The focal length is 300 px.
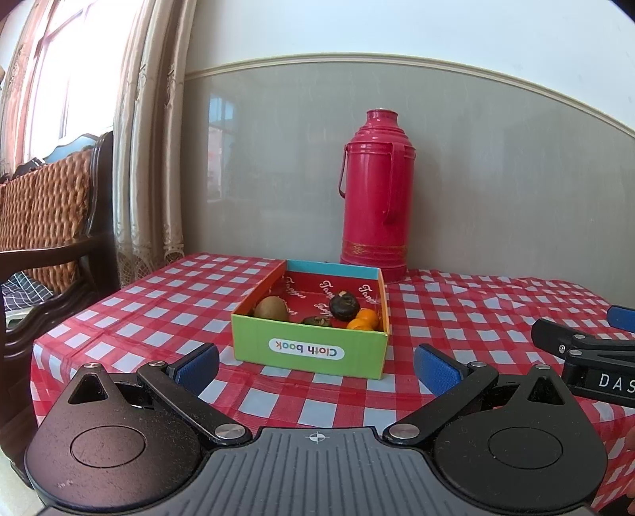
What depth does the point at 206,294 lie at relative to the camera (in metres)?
0.498

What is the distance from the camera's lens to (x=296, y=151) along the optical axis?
0.705 m

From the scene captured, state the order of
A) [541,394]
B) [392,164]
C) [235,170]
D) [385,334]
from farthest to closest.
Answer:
[235,170] > [392,164] > [385,334] > [541,394]

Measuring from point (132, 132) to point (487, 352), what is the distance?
89.8 centimetres

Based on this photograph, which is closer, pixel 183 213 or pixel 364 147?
pixel 364 147

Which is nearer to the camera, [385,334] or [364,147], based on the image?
[385,334]

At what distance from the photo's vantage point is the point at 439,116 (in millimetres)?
615

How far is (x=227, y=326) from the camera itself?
39.3cm

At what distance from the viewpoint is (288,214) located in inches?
29.62

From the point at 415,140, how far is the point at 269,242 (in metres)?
0.462

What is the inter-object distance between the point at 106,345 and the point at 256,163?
0.583 metres

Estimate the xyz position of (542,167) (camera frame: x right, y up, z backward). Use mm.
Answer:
(606, 286, -588)

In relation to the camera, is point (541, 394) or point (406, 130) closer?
point (541, 394)

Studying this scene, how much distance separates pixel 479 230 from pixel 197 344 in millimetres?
682

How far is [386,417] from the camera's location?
242mm

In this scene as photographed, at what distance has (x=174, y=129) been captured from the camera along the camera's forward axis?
66.6 centimetres

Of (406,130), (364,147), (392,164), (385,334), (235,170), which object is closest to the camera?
(385,334)

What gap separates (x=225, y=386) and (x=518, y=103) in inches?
35.02

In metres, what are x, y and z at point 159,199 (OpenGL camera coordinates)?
(-0.436, 0.208, -0.721)

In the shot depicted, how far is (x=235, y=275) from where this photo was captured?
2.000 ft

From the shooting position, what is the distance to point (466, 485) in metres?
0.040

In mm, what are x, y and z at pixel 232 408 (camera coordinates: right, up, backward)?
(-78, -123, -245)

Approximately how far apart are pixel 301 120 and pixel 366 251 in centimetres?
38.1
